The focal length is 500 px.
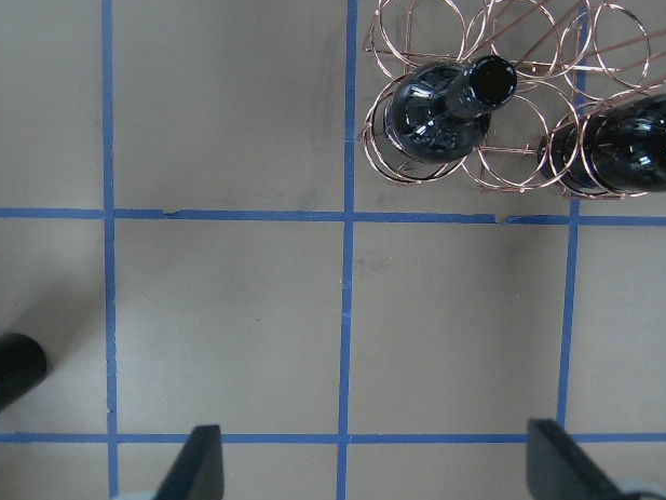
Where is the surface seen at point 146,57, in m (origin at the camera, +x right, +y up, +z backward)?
(-0.184, 0.190, -0.495)

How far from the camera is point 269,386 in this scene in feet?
1.750

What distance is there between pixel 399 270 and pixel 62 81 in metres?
0.388

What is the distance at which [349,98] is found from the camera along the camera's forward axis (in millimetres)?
506

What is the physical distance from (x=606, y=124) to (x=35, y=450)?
0.634 metres

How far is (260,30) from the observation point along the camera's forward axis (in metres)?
0.496

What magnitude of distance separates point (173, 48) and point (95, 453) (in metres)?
0.428

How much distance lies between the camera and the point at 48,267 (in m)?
0.513

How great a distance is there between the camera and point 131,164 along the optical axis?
0.505 metres

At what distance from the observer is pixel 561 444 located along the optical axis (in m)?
0.127

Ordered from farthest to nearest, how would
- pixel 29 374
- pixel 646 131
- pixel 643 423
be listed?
1. pixel 643 423
2. pixel 29 374
3. pixel 646 131

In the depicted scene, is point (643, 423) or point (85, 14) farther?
point (643, 423)

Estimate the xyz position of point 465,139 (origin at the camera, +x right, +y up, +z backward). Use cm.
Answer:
(9.2, 7.6, -34.8)

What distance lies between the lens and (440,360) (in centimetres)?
53.7

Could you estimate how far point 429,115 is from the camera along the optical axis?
1.100 ft

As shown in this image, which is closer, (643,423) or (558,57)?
(558,57)

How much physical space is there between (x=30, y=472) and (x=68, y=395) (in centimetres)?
9.6

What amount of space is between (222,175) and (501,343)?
342mm

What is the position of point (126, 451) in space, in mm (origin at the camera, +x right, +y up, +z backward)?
(-220, -215, -535)

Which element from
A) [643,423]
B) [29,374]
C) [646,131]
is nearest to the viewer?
[646,131]

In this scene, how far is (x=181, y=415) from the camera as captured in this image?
0.533m

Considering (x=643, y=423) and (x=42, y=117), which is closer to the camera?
(x=42, y=117)

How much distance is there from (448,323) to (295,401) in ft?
0.600
